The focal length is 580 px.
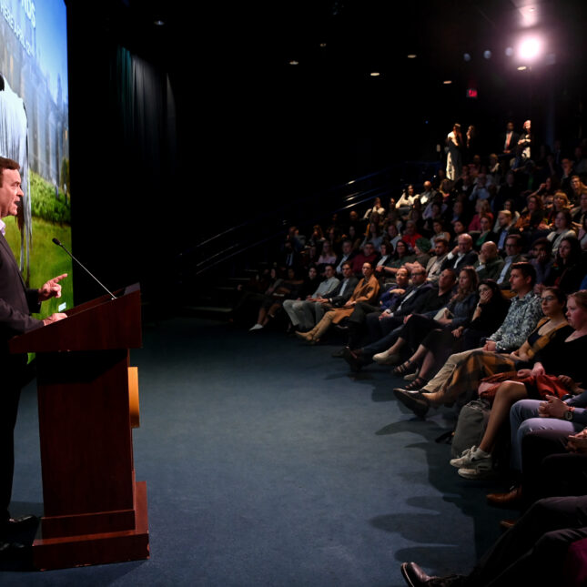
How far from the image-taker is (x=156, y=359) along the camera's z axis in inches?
239

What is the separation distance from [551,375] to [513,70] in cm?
1278

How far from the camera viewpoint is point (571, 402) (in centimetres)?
267

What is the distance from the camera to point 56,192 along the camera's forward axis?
18.0 feet

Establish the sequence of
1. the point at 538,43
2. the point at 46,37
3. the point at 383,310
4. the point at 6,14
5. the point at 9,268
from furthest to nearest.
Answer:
the point at 538,43 > the point at 383,310 > the point at 46,37 > the point at 6,14 > the point at 9,268

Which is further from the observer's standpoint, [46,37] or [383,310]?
[383,310]

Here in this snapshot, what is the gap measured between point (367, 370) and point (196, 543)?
3395 millimetres

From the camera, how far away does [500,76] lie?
14703 mm

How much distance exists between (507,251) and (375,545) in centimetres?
424

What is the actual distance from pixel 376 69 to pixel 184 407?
30.2 ft

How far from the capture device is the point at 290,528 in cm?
245

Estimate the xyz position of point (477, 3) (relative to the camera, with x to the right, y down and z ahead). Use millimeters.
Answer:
(2827, -4464, 8992)

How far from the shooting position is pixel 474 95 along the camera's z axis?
43.2 feet

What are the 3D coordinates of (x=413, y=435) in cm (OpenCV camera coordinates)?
(75, 89, 367)

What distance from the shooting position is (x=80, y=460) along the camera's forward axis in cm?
211

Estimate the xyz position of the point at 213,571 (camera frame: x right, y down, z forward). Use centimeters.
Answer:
(-29, 101, 211)

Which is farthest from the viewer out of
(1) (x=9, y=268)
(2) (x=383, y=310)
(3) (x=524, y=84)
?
(3) (x=524, y=84)

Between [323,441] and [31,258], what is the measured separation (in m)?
2.73

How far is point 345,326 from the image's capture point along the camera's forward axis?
6875mm

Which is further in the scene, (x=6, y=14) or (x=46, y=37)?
(x=46, y=37)

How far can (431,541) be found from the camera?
2.34 metres

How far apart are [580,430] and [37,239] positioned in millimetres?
4160

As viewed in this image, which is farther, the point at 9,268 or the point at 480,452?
the point at 480,452
